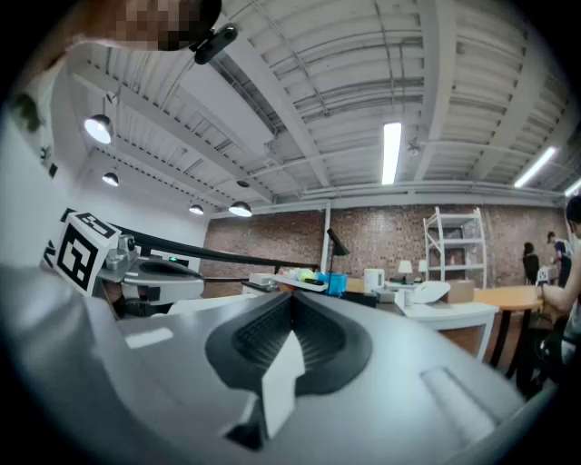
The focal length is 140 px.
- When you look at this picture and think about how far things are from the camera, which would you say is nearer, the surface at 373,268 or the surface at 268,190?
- the surface at 373,268
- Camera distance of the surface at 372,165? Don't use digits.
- two hundred forty-two centimetres
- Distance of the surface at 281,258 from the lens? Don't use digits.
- three hundred sixty-seven centimetres
